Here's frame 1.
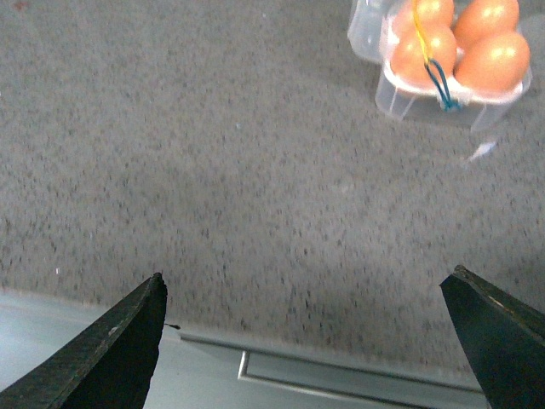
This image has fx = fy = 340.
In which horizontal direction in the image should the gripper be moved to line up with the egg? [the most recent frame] right
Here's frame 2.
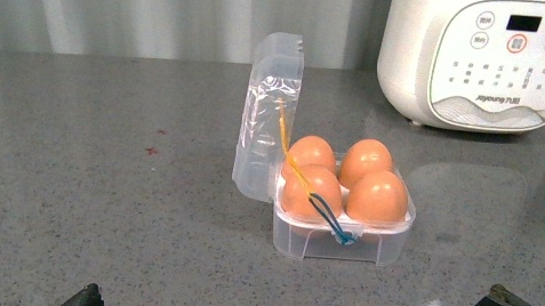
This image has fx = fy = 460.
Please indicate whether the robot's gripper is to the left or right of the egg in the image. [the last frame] left
